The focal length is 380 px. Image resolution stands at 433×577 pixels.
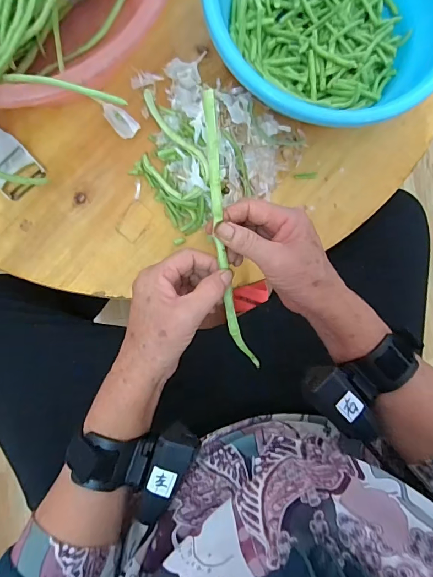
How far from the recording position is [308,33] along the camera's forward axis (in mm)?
449

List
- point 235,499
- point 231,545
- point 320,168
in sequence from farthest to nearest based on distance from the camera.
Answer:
point 320,168 > point 235,499 > point 231,545

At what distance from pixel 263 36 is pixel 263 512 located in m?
0.502

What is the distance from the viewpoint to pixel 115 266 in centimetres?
46.8

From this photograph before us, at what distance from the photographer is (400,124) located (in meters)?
0.486

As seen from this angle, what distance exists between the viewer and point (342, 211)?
486 millimetres

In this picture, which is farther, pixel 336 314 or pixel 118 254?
pixel 118 254

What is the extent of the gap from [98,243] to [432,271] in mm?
875

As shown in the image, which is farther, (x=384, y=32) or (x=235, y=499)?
(x=384, y=32)

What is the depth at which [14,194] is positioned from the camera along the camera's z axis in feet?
1.485

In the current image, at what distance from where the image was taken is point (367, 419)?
1.075 feet

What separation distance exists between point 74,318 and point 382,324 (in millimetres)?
391

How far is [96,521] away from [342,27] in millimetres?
562

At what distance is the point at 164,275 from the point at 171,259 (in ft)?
0.051

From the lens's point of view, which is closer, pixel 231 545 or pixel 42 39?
pixel 231 545

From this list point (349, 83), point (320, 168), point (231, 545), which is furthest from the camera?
point (320, 168)

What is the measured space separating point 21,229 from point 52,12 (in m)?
0.239

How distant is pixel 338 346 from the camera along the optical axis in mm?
334

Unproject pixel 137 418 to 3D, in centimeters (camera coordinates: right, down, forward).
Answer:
(-6.0, 9.7, 30.1)

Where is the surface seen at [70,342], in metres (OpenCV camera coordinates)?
(-0.197, 0.070, 0.527)

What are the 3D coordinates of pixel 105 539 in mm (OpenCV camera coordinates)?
(-82, 185, 304)

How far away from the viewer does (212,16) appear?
377 millimetres

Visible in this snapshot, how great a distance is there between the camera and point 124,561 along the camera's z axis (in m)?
0.338
